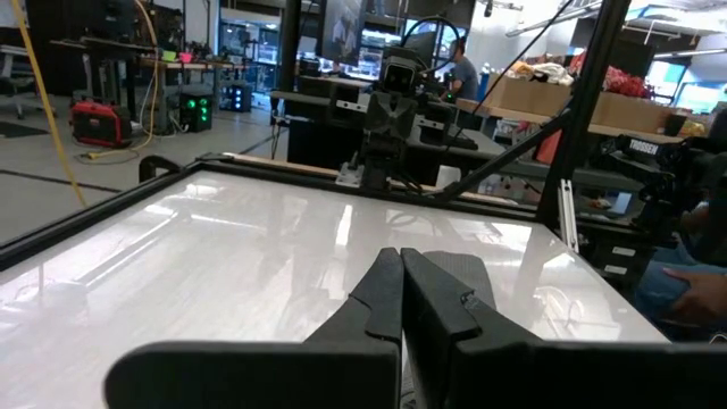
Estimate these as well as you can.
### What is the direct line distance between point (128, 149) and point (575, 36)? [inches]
200.1

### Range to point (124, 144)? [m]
3.855

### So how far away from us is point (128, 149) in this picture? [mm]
3845

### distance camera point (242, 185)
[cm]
72.2

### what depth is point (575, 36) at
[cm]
416.5

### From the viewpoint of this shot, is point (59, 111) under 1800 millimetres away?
nope

